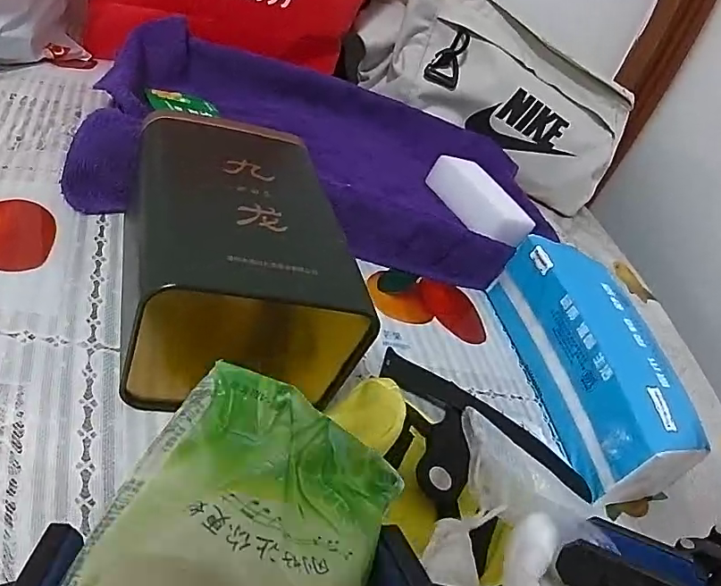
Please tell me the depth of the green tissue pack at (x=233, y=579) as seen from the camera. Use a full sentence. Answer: In this image, the depth of the green tissue pack at (x=233, y=579) is roughly 7.8 cm.
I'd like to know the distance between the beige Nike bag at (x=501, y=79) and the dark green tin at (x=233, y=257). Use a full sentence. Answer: The estimated distance from the dark green tin at (x=233, y=257) to the beige Nike bag at (x=501, y=79) is 43.1 cm.
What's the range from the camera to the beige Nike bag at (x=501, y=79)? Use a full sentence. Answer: The z-distance from the camera to the beige Nike bag at (x=501, y=79) is 50.1 cm.
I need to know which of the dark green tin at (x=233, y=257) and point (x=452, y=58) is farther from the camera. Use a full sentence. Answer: In terms of distance to the camera, between the dark green tin at (x=233, y=257) and point (x=452, y=58) the larger belongs to point (x=452, y=58).
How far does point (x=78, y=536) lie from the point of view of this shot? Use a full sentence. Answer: In this image, the depth of point (x=78, y=536) is roughly 8.3 cm.
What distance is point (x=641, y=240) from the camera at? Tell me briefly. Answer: Point (x=641, y=240) is at a depth of 76.5 cm.
